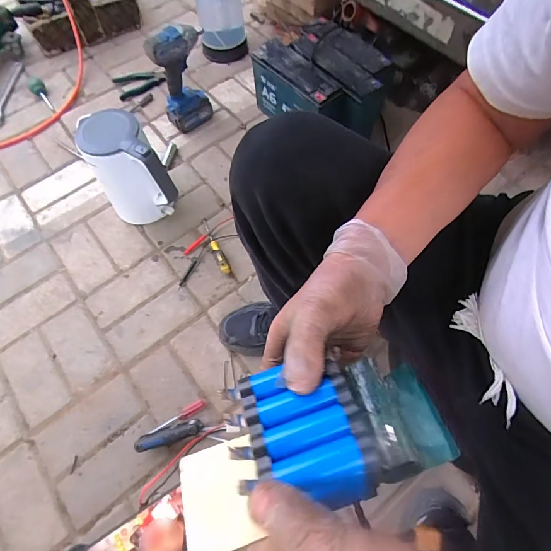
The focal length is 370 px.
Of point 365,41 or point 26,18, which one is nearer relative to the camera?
point 365,41

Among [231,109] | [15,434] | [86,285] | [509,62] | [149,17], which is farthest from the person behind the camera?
[149,17]

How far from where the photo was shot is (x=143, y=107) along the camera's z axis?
1027mm

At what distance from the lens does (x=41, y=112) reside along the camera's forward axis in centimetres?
104.5

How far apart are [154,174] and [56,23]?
0.74 metres

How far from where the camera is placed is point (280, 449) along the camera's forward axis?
0.21m

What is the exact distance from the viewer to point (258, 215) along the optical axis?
1.221 ft

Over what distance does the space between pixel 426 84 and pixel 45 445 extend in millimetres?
1232

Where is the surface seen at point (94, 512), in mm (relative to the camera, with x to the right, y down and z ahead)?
(-311, 408, 630)

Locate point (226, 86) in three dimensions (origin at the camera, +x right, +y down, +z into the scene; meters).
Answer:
(-0.141, -0.538, 1.037)

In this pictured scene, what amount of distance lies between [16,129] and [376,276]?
115.6cm

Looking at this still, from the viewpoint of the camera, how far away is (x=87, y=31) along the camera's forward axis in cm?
110.5

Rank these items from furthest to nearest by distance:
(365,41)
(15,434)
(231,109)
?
(231,109) → (365,41) → (15,434)

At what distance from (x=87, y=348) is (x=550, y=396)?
2.506 ft

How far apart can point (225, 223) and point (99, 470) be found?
559 mm

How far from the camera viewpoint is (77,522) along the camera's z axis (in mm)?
624

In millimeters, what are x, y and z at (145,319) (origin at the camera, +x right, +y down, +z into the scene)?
(-275, 94, 776)

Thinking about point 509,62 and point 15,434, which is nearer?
point 509,62

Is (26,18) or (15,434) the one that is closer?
(15,434)

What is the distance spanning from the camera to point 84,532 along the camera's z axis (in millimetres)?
618

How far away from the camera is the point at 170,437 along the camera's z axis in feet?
2.13

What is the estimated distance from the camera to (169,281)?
0.81m

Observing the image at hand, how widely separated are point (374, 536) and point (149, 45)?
3.107 feet
